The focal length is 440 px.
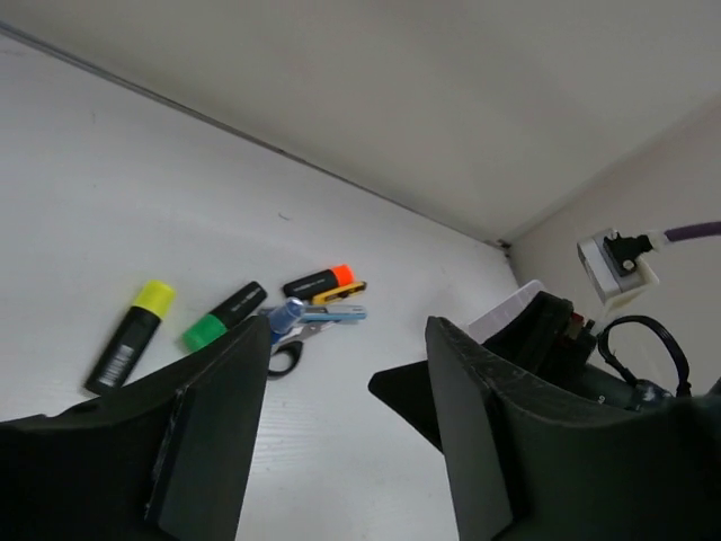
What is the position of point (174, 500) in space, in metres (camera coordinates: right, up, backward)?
(-0.032, -0.038, -0.075)

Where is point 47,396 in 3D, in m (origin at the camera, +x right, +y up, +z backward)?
(-0.216, -0.082, -0.299)

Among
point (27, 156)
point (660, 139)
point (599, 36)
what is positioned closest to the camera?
point (27, 156)

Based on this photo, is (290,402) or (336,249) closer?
(290,402)

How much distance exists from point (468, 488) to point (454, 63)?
59.7 cm

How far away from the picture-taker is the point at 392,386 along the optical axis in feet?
0.86

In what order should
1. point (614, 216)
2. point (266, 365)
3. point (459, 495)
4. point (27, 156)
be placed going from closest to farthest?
point (459, 495) < point (266, 365) < point (27, 156) < point (614, 216)

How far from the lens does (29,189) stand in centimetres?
36.5

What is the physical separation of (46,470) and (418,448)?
0.49m

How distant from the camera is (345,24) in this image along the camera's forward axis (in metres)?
0.51

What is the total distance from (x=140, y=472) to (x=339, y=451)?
1.288ft

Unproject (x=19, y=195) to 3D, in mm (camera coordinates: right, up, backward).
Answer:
(-281, 66, -357)

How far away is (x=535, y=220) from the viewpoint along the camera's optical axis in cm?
95.6

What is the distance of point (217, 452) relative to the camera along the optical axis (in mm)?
96

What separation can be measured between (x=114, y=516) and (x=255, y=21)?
0.54 metres

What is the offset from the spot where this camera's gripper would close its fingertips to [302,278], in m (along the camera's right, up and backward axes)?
(-0.064, 0.014, -0.356)

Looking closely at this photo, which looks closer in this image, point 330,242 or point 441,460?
point 441,460

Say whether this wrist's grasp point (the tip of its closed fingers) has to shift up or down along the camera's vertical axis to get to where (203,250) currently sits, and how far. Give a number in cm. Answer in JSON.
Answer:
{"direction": "up", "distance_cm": 4.3}

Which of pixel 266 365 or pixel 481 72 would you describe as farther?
pixel 481 72

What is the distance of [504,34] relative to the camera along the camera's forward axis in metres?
0.56

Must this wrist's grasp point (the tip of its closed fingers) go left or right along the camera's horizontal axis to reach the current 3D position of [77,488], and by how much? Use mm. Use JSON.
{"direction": "left", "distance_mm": 30}

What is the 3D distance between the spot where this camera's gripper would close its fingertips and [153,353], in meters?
0.27

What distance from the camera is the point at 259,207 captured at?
537mm

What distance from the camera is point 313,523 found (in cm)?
37.4

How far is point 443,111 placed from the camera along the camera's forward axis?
64.8 centimetres

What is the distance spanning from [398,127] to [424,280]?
0.23m

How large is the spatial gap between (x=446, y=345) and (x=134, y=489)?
0.251ft
